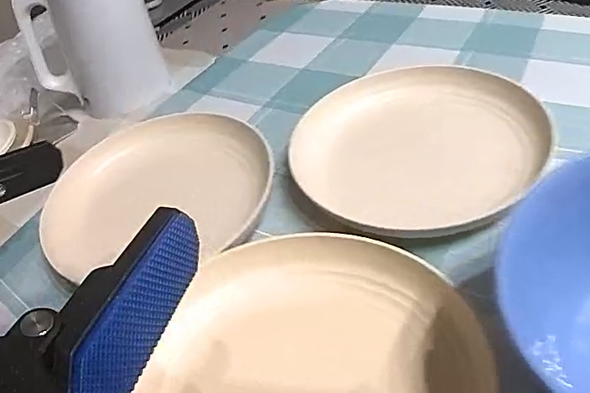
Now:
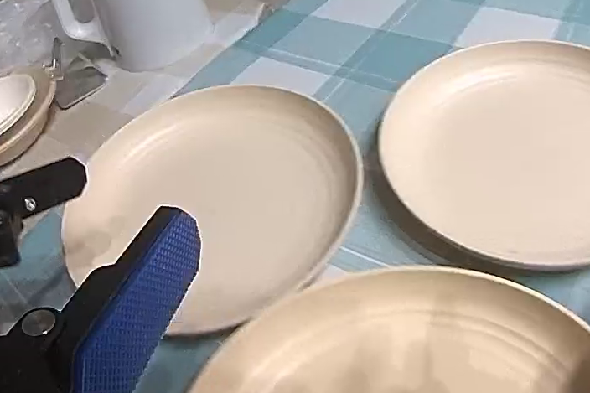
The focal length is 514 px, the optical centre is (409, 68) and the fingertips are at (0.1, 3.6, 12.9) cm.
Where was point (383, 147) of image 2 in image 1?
[292, 155]
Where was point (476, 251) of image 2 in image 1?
[364, 225]
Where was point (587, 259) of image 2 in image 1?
[455, 230]
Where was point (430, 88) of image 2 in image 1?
[334, 108]
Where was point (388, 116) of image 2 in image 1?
[297, 131]
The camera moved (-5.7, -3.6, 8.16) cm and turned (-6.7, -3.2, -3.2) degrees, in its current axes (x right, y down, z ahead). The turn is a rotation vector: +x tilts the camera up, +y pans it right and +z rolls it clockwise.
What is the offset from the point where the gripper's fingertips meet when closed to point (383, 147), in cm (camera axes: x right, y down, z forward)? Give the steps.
In image 1: (292, 155)
Lens distortion: small
With the camera's turn undone = (292, 155) rotated by (6.7, 3.2, 3.2) degrees = (320, 88)
Disparity in x = 320 - 383 = -63 px
Pixels from centre = 320 - 409 = -89 px
Depth = (focal length * move right - pixels from centre * move ahead) / disparity = (514 * (-5.7) - (-89) * 8.16) / (-63) = (-2929.8 - (-726.24)) / (-63) = -2203.56 / (-63) = 35.0 cm
Right of the camera = (x - centre x) * depth / focal length = (383 - 409) * 35.0 / 514 = -1.8 cm
Down from the camera = (y - centre y) * depth / focal length = (147 - 68) * 35.0 / 514 = 5.4 cm
Offset = (right, down, depth) - fingertips = (-1.8, 5.4, 35.0) - (0.1, 3.6, 12.9) = (-1.9, 1.8, 22.1) cm
Between the fingers? no
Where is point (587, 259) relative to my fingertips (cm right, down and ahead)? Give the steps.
In image 1: (455, 230)
Lens distortion: too large to triangulate
Depth ~ 25.4 cm
Right of the camera ~ 9.7 cm
Down from the camera ~ 10.4 cm
Offset = (right, down, depth) - fingertips = (9.7, 10.4, 25.4) - (0.1, 3.6, 12.9) = (9.6, 6.8, 12.5) cm
Between the fingers? no
